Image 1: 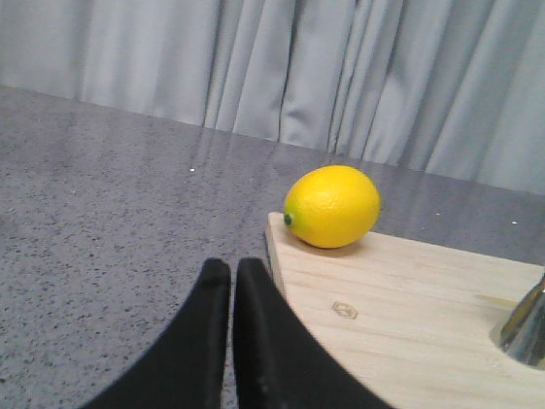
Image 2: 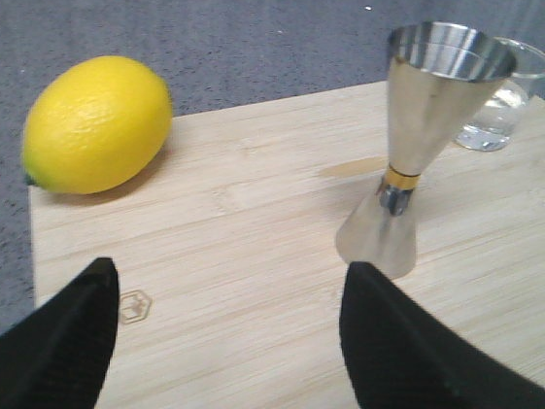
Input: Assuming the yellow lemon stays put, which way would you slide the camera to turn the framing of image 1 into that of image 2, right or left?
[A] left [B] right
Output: B
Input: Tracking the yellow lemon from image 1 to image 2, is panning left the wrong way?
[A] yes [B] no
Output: B
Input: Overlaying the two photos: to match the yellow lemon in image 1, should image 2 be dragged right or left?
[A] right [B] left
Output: A
